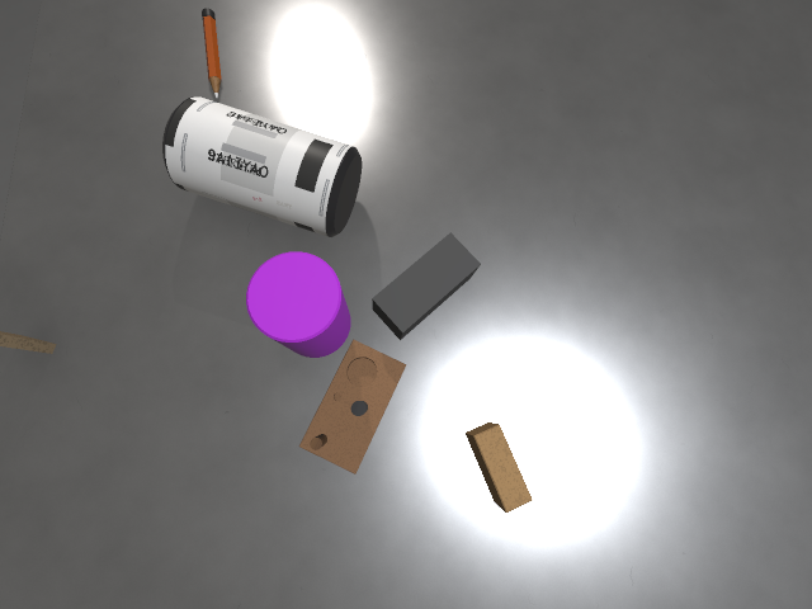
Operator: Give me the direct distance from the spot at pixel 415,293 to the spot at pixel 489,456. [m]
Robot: 0.116 m
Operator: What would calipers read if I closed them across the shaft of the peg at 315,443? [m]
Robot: 0.007 m
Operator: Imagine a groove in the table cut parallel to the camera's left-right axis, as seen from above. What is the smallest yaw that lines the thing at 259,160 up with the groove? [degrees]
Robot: 18 degrees
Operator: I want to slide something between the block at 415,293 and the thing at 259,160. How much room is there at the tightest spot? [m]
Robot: 0.055 m
